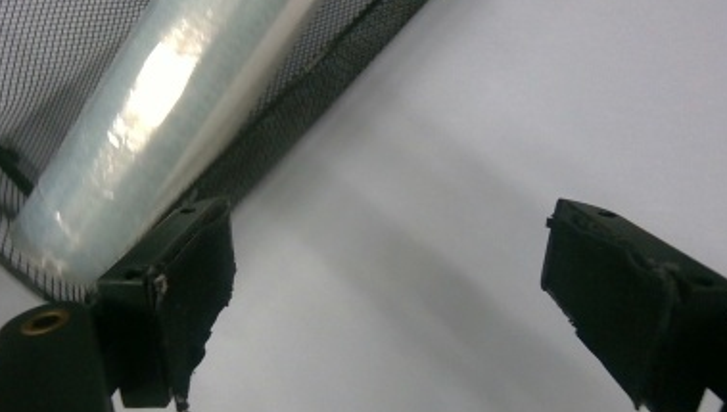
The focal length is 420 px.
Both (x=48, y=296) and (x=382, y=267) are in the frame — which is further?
(x=382, y=267)

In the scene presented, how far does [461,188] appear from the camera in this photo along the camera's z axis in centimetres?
23.2

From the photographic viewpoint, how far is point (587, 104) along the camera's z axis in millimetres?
243

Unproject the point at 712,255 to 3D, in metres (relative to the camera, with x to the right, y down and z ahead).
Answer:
(0.175, 0.025, 0.215)

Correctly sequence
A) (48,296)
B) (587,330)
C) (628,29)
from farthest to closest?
1. (628,29)
2. (48,296)
3. (587,330)

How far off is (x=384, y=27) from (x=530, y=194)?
0.394 feet

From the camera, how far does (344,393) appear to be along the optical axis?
20.3 centimetres

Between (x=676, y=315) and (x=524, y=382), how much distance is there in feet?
0.504

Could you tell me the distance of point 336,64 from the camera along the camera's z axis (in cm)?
20.6

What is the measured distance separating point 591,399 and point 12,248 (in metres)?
0.256

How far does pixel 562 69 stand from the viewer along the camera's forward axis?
0.821 feet

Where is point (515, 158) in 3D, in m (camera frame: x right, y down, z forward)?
(0.084, -0.027, 0.235)

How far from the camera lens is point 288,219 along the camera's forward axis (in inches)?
9.08

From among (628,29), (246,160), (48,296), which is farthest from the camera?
(628,29)

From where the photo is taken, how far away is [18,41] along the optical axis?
27.4 centimetres

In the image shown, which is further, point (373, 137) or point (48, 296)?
point (373, 137)

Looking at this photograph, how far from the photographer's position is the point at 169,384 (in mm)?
67

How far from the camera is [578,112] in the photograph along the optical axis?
0.242 metres

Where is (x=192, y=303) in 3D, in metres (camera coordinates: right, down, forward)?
(-0.032, 0.018, 0.075)

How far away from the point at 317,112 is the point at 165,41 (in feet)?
0.342

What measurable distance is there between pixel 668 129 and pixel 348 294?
199mm

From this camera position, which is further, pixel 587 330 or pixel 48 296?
pixel 48 296

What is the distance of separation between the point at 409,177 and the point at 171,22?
142 mm
